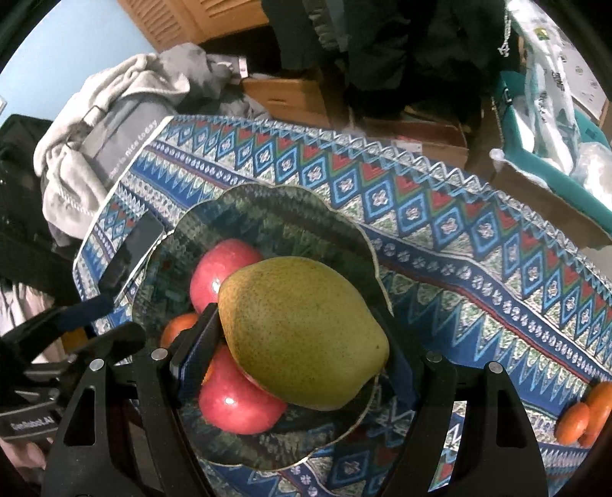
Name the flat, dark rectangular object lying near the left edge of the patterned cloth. A smartphone, by the look of it
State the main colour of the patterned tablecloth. The tablecloth is mainly blue.
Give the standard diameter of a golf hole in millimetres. A standard golf hole is 108 millimetres in diameter.
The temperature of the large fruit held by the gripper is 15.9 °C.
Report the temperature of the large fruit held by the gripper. The large fruit's temperature is 15.9 °C.
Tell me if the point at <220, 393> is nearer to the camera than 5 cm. no
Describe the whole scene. A black gripper holds a large yellow-green fruit above a dark, wavy-edged dish that also contains red and orange fruit. The dish sits on a table covered with a patterned cloth, with more orange fruit at the right edge. Clothes, boxes and a teal container are piled around the table.
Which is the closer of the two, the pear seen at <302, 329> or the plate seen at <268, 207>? pear
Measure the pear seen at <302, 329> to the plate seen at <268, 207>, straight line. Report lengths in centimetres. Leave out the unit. 19.2
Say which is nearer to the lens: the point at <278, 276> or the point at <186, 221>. point at <278, 276>
